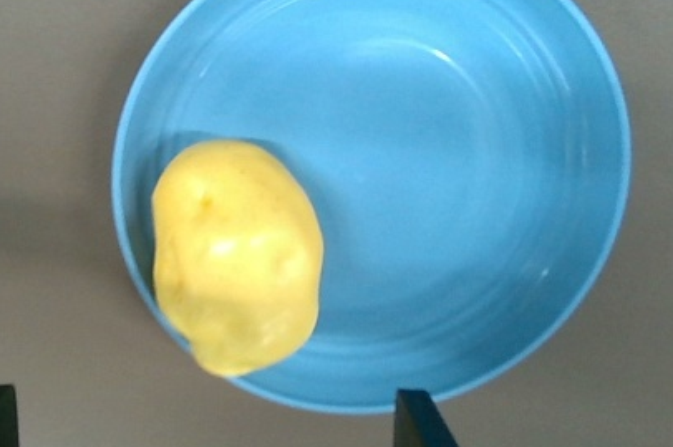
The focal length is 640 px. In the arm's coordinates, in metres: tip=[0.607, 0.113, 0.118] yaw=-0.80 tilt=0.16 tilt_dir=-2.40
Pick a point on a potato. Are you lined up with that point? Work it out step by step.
Potato: at (236, 254)
Where the gripper would land: (222, 287)
Gap right in the image ≈ 0.005 m
Gap up in the image ≈ 0.011 m
Image right, in the arm's axes = (cos(yaw), sin(yaw)) = (cos(-0.80), sin(-0.80)) = (0.697, -0.717)
Image up, in the arm's axes = (-sin(yaw), cos(yaw)) = (0.717, 0.697)
Move = gap right × image right + gap up × image up = 0.005 × (0.697, -0.717) + 0.011 × (0.717, 0.697) = (0.011, 0.004) m
Goal = tip + move = (0.607, 0.113) + (0.011, 0.004) = (0.618, 0.117) m
Length of the move = √(0.011² + 0.004²) = 0.012 m
Lined up (within 0.02 m)? 0.012 < 0.02, so yes
